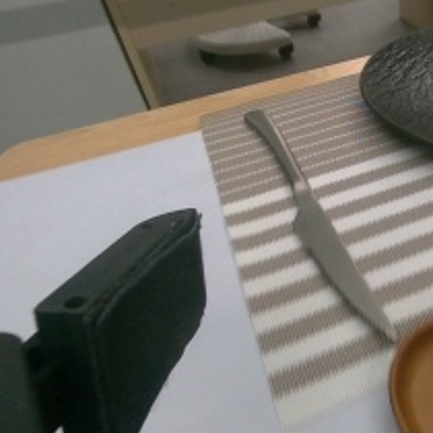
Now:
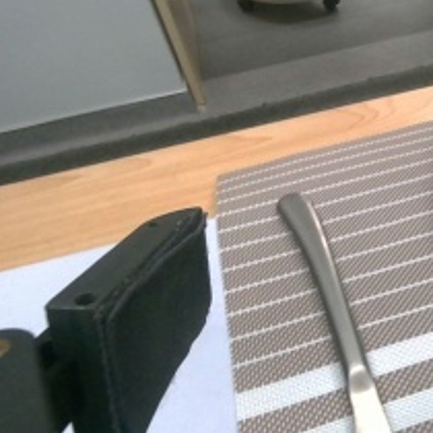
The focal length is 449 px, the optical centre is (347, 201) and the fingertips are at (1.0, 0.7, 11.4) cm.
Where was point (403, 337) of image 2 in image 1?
[330, 170]
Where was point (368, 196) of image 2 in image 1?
[306, 110]
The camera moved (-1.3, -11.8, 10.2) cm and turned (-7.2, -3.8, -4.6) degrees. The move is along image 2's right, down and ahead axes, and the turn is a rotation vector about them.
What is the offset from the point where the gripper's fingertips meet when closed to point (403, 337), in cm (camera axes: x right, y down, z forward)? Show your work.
Same point in image 1: (330, 170)
Lens distortion: small
Corrected for the turn = (330, 170) rotated by (7.2, 3.8, 4.6) degrees = (365, 112)
Shift in y = 112 - 337 = -225 px
Pixels from centre = 112 - 201 = -89 px
Depth = (focal length × move down - pixels from centre × move ahead) / shift = (449 × (-11.8) - (-89) × 10.2) / (-225) = (-5298.2 - (-907.8)) / (-225) = -4390.4 / (-225) = 19.5 cm
Right of the camera = (x - centre x) × depth / focal length = (403 - 347) × 19.5 / 449 = 2.4 cm
Down from the camera = (y - centre y) × depth / focal length = (337 - 201) × 19.5 / 449 = 5.9 cm
Offset = (right, down, depth) - fingertips = (2.4, 5.9, 19.5) - (1.0, 0.7, 11.4) = (1.4, 5.2, 8.1) cm
Between the fingers? no
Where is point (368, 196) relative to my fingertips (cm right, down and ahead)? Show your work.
Same point in image 1: (306, 110)
Lens distortion: small
Corrected for the turn = (306, 110) rotated by (7.2, 3.8, 4.6) degrees = (345, 48)
Shift in y = 48 - 196 = -148 px
Pixels from centre = 48 - 201 = -153 px
Depth = (focal length × move down - pixels from centre × move ahead) / shift = (449 × (-11.8) - (-153) × 10.2) / (-148) = (-5298.2 - (-1560.6)) / (-148) = -3737.6 / (-148) = 25.3 cm
Right of the camera = (x - centre x) × depth / focal length = (368 - 347) × 25.3 / 449 = 1.2 cm
Down from the camera = (y - centre y) × depth / focal length = (196 - 201) × 25.3 / 449 = -0.3 cm
Offset = (right, down, depth) - fingertips = (1.2, -0.3, 25.3) - (1.0, 0.7, 11.4) = (0.2, -1.0, 13.9) cm
Between the fingers? no
